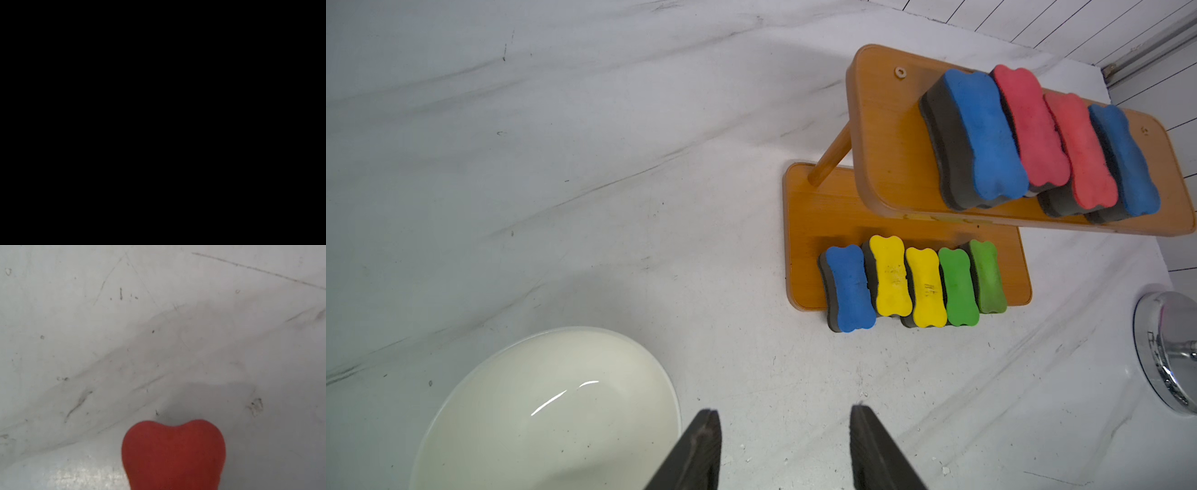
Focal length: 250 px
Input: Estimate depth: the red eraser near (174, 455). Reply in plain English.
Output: Close to 82 millimetres.
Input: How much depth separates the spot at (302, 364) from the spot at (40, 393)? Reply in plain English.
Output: Depth difference is 22 millimetres.
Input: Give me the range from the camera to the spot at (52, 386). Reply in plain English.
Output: Roughly 127 millimetres.
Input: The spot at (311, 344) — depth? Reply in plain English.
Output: Somewhere near 105 millimetres.
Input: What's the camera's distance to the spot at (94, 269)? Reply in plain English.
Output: Close to 125 millimetres.
